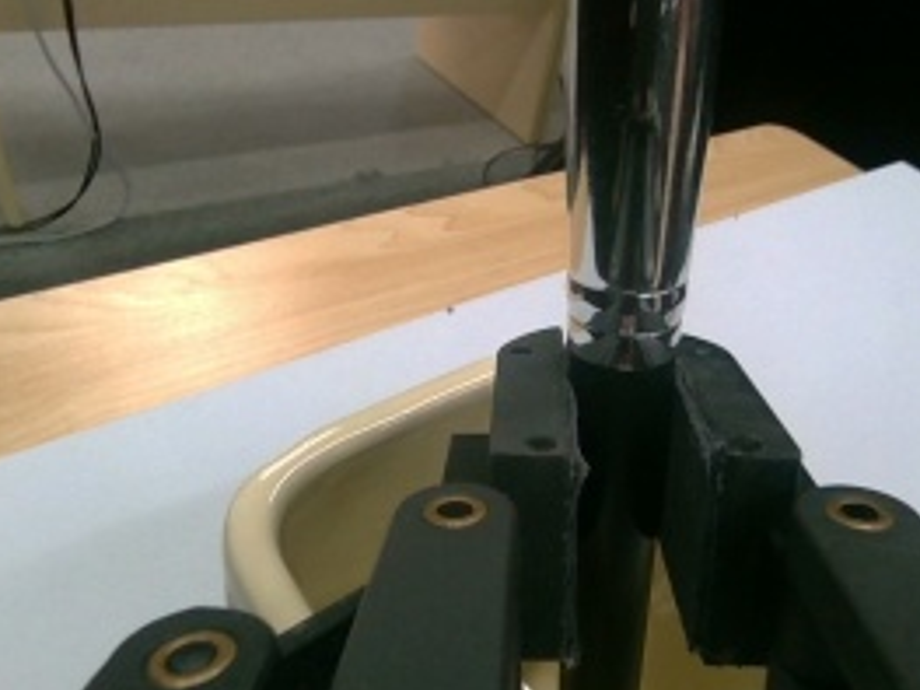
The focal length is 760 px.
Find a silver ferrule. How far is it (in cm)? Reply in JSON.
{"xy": [641, 26], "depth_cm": 7.4}
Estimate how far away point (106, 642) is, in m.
0.198
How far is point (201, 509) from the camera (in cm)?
23.2
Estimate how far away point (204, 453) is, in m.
0.247
